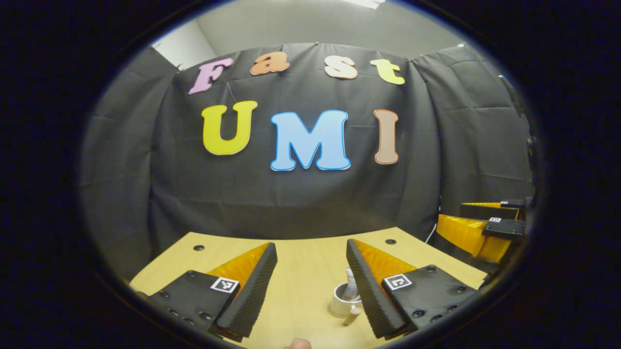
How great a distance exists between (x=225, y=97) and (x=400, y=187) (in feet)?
3.893

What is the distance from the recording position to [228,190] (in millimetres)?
731

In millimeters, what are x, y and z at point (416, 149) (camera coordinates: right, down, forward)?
(643, -196, 775)

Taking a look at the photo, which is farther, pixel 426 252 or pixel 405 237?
pixel 405 237

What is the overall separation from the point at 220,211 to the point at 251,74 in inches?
36.96

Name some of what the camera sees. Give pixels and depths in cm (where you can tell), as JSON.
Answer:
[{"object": "pale handle", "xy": [352, 316]}, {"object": "black cloth wall", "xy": [301, 203], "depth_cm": 75.8}, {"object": "toothpaste", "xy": [350, 288]}]

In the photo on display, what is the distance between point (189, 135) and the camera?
2.287ft

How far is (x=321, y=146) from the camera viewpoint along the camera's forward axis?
75.2 centimetres

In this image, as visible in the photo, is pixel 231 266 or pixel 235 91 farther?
pixel 235 91

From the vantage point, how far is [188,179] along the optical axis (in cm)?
70.9

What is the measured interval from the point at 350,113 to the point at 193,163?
943 mm

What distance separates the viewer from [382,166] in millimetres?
778

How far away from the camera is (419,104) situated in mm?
768

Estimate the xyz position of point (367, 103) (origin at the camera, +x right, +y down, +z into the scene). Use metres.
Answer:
(0.319, -0.481, 0.751)

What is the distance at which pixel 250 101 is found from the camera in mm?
714

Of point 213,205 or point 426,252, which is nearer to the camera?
point 426,252

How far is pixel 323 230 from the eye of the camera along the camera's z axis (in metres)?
0.771

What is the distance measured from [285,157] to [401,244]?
2.523ft
